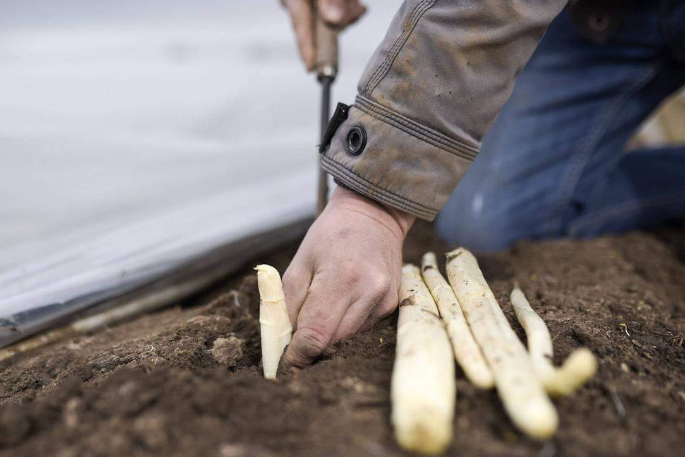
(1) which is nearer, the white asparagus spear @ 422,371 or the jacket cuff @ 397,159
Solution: The white asparagus spear.
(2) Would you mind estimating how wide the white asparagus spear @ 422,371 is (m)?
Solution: ~0.033 meters.
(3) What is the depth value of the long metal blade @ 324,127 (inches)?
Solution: ~25.4 inches.
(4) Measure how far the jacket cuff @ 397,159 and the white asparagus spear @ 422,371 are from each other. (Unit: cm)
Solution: ~18.1 centimeters.
